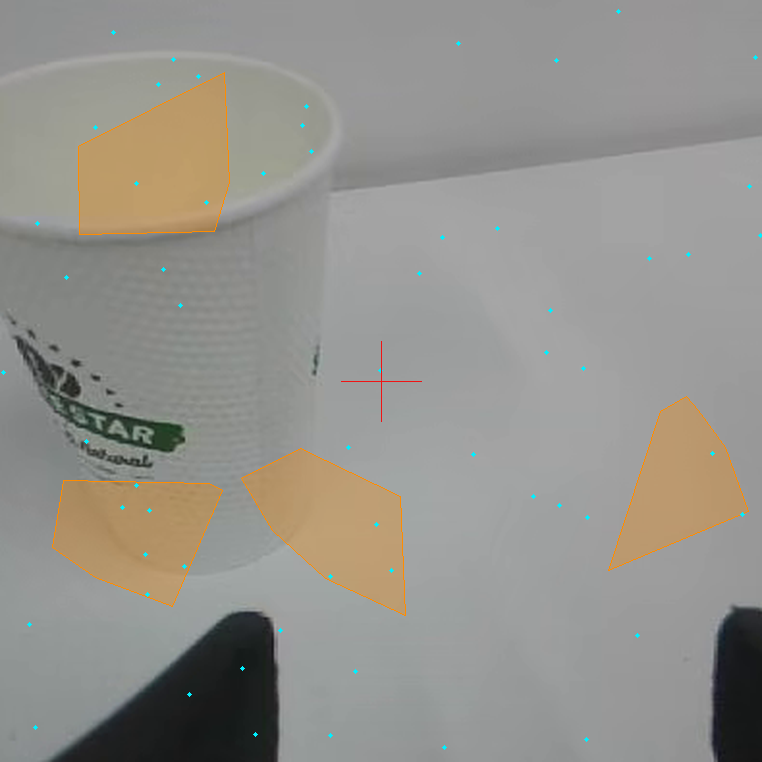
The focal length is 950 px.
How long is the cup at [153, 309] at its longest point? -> 11.5 cm
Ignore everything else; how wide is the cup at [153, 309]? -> 7.6 cm
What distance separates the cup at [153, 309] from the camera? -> 19.3 cm
